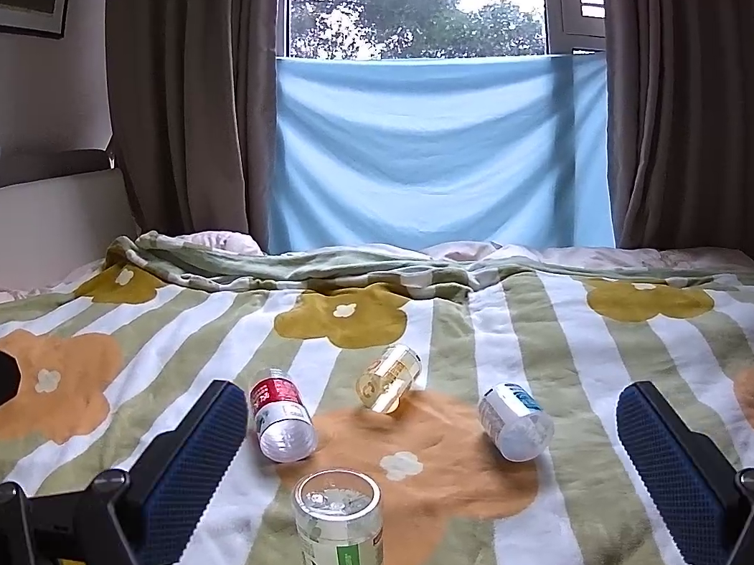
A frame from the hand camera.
[request] What's the distance from my viewpoint to the blue-labelled cup near (514, 423) in cm? Just the number.
[reply] 40.3
[request] What's the distance from my viewpoint to the red-labelled cup near (281, 416) in cm? Just the number.
[reply] 42.1
[request] What's the distance from my viewpoint to the blue cloth in cm? Just the number.
[reply] 129.4
[request] In the real world, how wide is the blue-labelled cup near (514, 423) in cm? Just the number.
[reply] 6.0
[request] What's the distance between the blue-labelled cup near (514, 423) and the blue cloth near (439, 151) in cm? Just the number.
[reply] 101.5
